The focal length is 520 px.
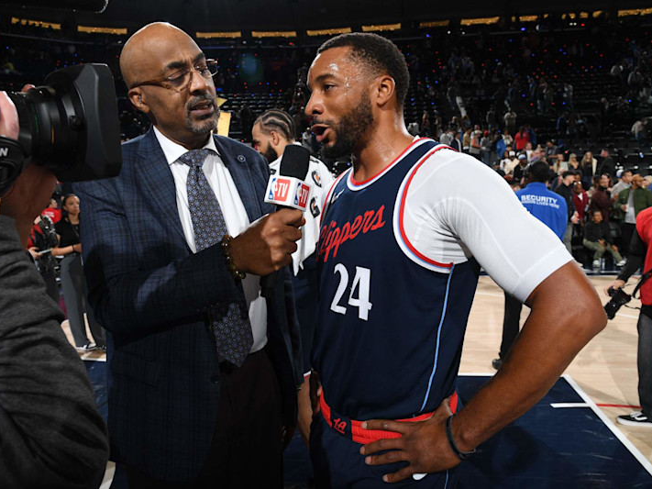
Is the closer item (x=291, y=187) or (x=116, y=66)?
(x=291, y=187)

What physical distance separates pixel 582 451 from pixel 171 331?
290 centimetres

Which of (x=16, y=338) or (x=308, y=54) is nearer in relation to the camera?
(x=16, y=338)

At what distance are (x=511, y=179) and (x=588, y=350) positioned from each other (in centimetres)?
583

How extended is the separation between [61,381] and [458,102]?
18611mm

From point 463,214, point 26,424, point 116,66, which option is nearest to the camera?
point 26,424

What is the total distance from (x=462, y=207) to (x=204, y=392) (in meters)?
0.87

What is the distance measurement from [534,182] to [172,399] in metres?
4.78

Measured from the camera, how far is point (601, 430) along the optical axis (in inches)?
140

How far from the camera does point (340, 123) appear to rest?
1604 mm

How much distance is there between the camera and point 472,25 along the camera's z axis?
78.6ft

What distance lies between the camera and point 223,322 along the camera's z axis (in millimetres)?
1532

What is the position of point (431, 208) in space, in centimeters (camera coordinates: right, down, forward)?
(27, -9, 132)

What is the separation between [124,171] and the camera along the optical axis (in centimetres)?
156

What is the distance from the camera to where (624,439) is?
11.2 ft

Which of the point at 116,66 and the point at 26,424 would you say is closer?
the point at 26,424

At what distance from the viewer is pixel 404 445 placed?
1.28m

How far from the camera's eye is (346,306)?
1454mm

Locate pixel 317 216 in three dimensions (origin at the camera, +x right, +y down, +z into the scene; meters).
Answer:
(-0.06, -0.21, 3.84)

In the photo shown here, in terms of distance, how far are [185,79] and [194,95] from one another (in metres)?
0.06

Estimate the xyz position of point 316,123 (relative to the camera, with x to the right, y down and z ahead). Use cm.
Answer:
(-3, -39, 164)

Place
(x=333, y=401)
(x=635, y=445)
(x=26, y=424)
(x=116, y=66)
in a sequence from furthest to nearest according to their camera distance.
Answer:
(x=116, y=66), (x=635, y=445), (x=333, y=401), (x=26, y=424)

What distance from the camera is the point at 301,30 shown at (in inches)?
1003
